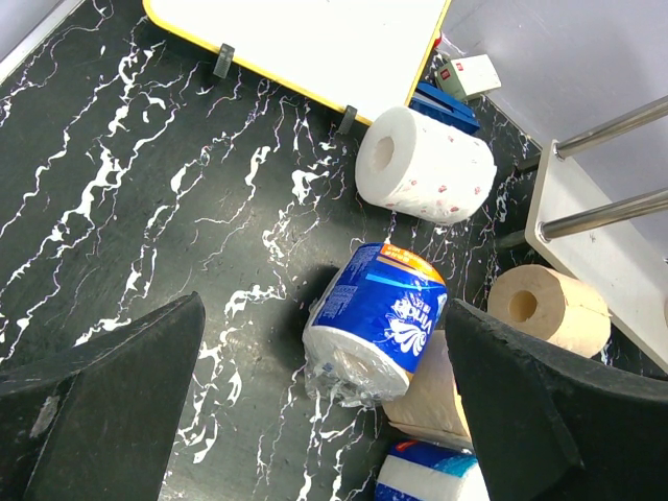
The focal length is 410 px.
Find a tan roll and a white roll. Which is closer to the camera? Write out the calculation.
Tan roll: at (548, 305), depth: about 47.8 cm
White roll: at (423, 169), depth: about 40.9 cm
Compare the depths: 40.9 < 47.8
Closer to the camera: white roll
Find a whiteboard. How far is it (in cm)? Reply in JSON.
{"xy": [344, 52], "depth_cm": 44.1}
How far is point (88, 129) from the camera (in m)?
0.34
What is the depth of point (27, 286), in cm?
29.8
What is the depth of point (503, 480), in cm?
9.7
